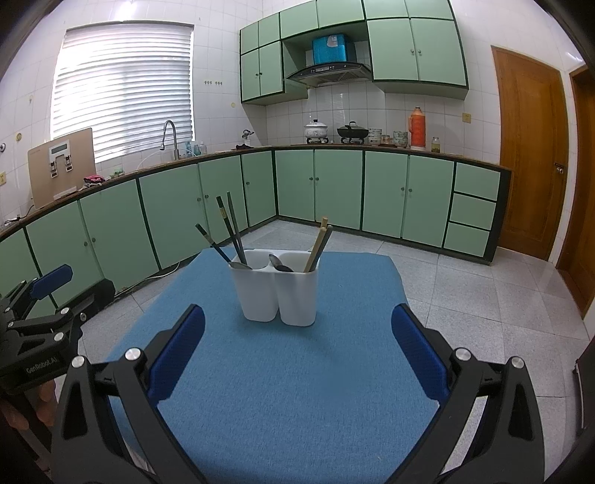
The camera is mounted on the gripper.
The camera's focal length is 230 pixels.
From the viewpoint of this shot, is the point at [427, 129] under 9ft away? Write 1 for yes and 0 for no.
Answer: 1
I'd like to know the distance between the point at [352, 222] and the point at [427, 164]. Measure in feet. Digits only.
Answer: 2.7
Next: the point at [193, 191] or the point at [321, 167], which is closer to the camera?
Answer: point at [193, 191]
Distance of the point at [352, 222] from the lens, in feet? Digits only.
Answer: 6.5
